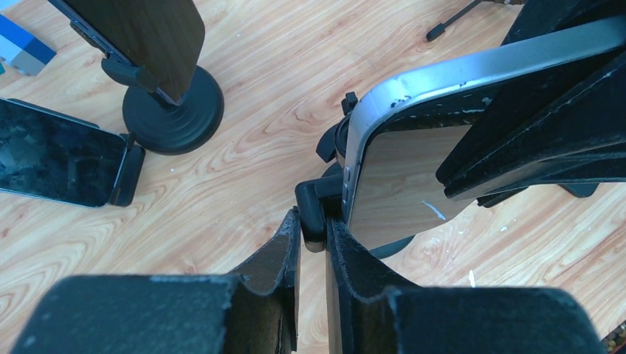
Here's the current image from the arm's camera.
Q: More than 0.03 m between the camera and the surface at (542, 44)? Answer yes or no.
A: Yes.
